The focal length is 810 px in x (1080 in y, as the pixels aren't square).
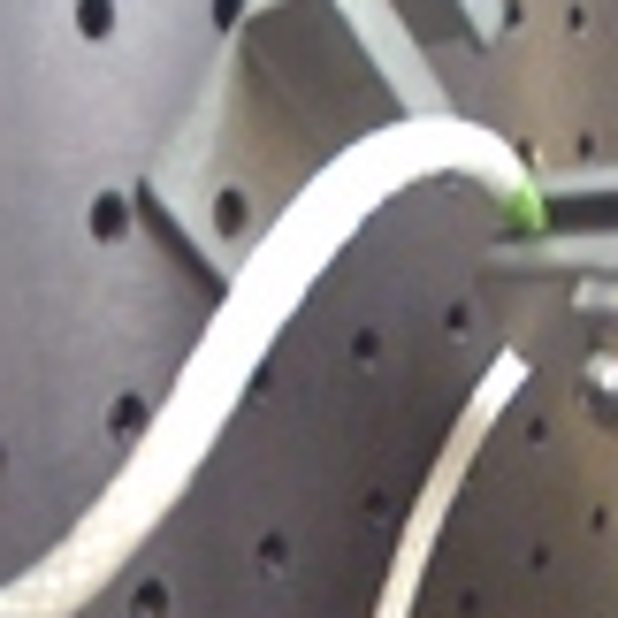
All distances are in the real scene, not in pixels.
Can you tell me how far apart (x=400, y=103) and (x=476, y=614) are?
9.8 centimetres

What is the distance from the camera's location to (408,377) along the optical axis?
158mm

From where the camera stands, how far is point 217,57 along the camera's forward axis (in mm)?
128

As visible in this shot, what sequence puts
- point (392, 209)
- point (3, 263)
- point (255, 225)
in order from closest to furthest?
point (3, 263) < point (255, 225) < point (392, 209)

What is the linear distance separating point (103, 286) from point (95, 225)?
0.068ft

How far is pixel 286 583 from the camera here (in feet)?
0.473

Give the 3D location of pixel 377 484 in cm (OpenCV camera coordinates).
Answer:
(1.3, 2.6, 15.5)

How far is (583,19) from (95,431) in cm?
13.9

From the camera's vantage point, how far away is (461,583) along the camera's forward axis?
0.171 meters

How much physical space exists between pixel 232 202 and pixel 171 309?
2.1 cm

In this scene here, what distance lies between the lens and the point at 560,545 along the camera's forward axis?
0.625ft

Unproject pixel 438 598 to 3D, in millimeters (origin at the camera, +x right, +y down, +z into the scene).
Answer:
(28, 47, 167)

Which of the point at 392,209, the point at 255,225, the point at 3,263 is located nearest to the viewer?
the point at 3,263

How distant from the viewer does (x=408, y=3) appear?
131 millimetres

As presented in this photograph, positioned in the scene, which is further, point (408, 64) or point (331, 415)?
point (331, 415)

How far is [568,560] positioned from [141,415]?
4.47 inches

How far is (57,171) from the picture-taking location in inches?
4.60

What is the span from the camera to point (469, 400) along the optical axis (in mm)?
168

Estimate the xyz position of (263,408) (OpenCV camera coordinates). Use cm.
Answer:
(-0.8, 1.3, 14.0)

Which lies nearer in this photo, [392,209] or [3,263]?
[3,263]

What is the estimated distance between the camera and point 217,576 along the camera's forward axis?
0.136m

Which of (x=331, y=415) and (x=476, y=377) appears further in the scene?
(x=476, y=377)
